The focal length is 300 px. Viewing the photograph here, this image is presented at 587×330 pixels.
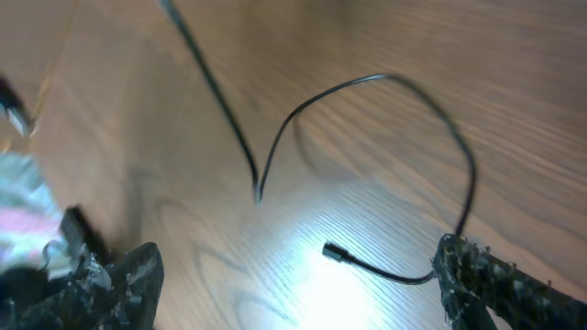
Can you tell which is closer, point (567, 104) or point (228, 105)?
point (567, 104)

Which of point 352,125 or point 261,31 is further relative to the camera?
point 261,31

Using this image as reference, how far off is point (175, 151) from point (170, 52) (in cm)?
17.3

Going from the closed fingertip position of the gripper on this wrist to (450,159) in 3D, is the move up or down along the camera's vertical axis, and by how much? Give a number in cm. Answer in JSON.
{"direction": "up", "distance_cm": 3.9}

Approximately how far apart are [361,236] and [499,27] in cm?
22.3

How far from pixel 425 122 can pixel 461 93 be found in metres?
0.04

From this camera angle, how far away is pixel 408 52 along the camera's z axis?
0.29m

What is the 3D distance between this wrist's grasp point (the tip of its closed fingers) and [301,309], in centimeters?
26.8

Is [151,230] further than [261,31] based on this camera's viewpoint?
Yes

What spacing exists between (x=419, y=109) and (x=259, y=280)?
0.873 ft

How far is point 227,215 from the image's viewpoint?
40.0cm

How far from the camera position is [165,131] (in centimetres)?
49.1

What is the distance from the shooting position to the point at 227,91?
420 millimetres

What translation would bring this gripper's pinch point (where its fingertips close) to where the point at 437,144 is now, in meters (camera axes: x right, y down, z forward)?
(0.133, -0.052, 0.175)

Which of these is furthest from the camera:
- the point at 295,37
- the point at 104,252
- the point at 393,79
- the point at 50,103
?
the point at 50,103

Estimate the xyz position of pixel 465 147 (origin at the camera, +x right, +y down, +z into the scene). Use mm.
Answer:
(152, -14, 257)

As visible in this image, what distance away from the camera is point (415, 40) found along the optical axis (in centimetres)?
28.7

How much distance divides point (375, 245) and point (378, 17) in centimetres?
23.4

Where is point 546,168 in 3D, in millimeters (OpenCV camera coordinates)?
(197, 4, 227)

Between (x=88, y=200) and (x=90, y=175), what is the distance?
0.05 metres

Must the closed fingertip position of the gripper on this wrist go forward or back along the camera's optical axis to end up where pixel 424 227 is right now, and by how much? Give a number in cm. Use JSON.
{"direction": "forward", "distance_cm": 17.5}

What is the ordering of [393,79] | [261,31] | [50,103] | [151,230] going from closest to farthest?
[393,79] < [261,31] < [151,230] < [50,103]

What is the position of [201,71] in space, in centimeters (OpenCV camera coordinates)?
(-13.7, -14.0, 45.5)

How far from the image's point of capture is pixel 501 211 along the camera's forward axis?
24.0 cm

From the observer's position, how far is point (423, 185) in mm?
273

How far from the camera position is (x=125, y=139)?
1.831ft

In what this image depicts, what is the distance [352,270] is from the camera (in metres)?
0.30
